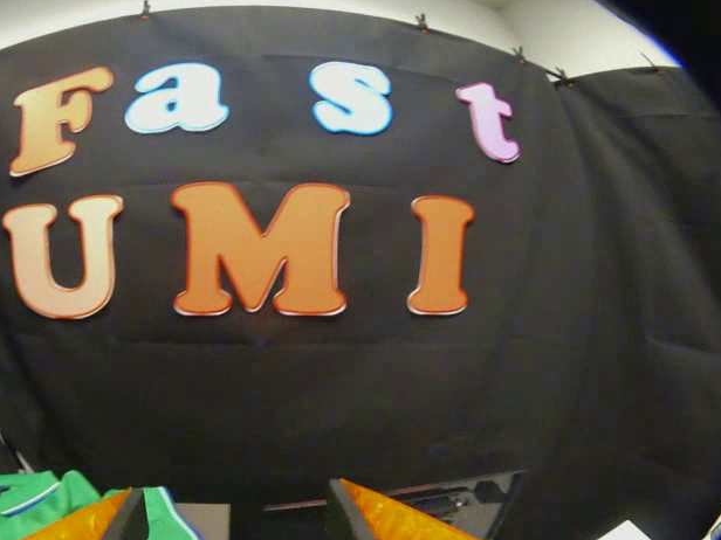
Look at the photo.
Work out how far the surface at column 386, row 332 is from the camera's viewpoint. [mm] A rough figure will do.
877 mm

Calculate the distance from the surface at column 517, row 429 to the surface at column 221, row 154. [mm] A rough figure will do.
1185 mm

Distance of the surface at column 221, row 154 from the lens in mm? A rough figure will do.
745 mm

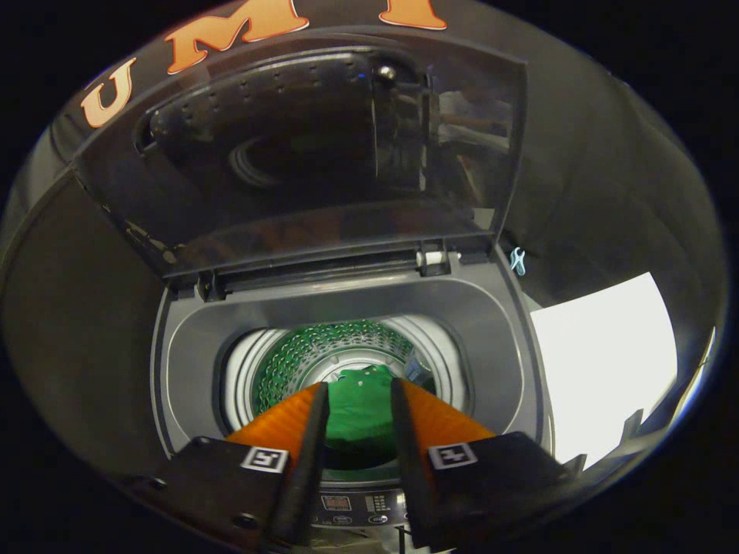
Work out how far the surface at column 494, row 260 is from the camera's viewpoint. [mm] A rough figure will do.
256 mm

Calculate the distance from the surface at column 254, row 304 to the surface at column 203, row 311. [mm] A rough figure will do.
67 mm

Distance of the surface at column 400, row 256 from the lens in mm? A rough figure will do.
258 mm

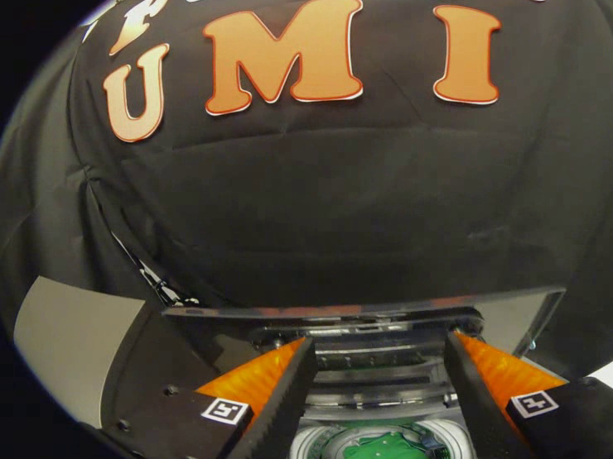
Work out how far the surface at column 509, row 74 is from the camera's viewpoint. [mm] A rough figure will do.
400 mm

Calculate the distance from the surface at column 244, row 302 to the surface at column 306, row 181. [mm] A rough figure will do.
622 mm

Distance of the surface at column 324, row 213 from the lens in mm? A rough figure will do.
709 mm

